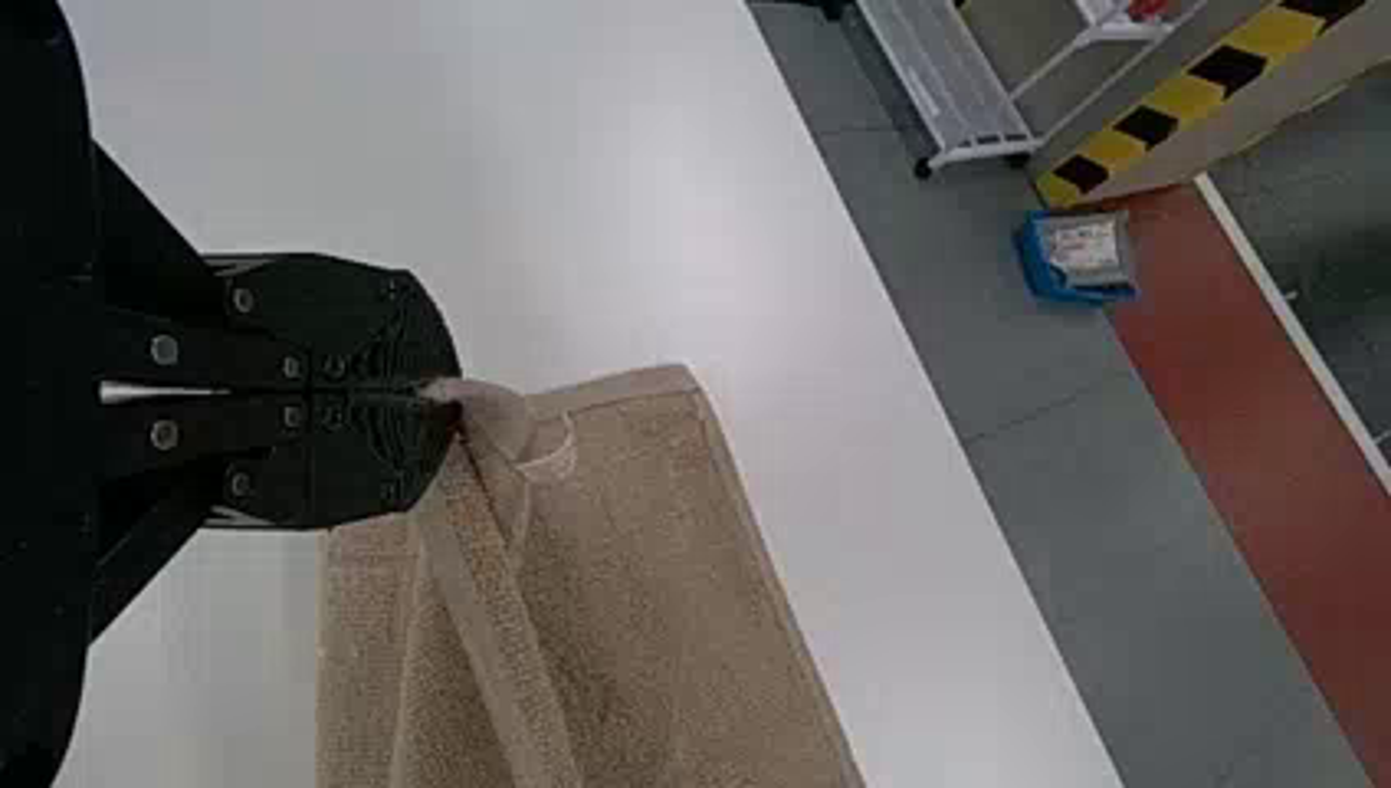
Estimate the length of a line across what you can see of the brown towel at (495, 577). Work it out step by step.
Real size ≈ 18.7 cm
Edges: (323, 577), (775, 577)
Size in pixels = 775 − 323 = 452 px
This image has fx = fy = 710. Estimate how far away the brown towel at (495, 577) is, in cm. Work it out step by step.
Distance from the camera = focal length × real size / size in pixels = 710 × 18.7 / 452 = 29.4 cm
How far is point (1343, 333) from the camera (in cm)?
242.1
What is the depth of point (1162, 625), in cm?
154.3
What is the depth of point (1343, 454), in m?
2.128
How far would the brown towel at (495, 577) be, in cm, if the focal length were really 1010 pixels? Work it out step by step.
Distance from the camera = focal length × real size / size in pixels = 1010 × 18.7 / 452 = 41.8 cm
